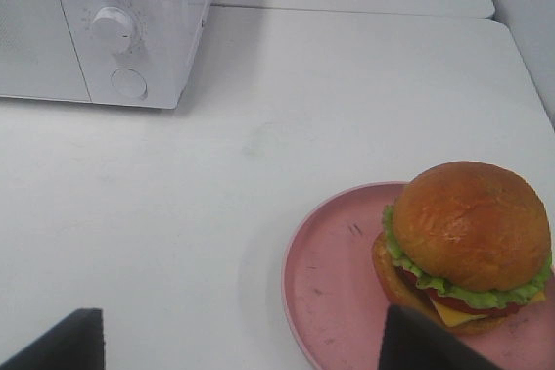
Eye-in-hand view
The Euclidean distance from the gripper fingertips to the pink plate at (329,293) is 27.3 cm.
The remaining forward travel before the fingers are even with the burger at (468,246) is 16.0 cm.
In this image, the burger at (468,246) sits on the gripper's right.
